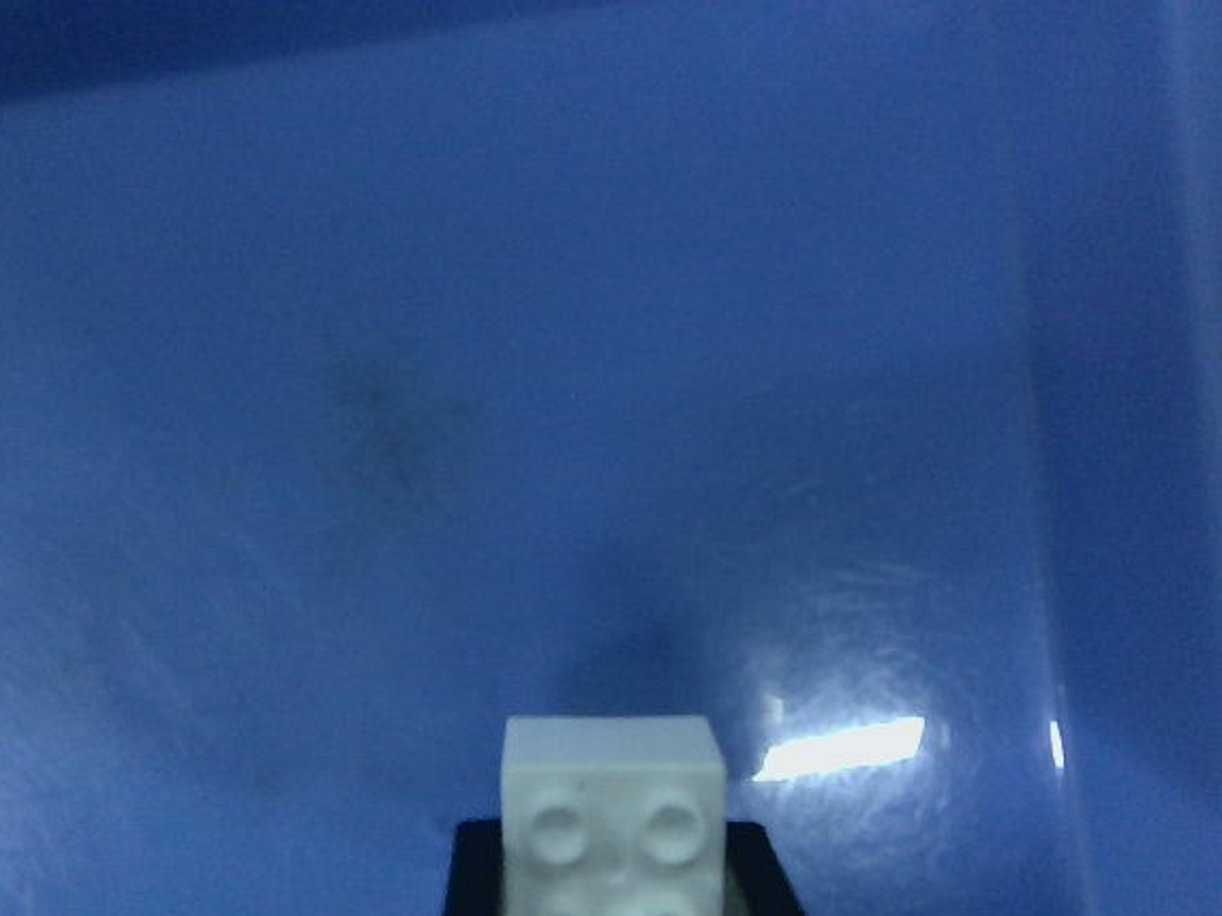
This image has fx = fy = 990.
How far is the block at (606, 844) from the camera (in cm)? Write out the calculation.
Physical size: about 2.9 cm
Opposite edges: (503, 844), (722, 844)
Size in pixels = 722 - 503 = 219 px
Distance = focal length * physical size / size in pixels = 990 * 2.9 / 219 = 13.1 cm
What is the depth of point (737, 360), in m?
0.161
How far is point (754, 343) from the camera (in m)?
0.160
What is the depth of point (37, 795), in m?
0.165
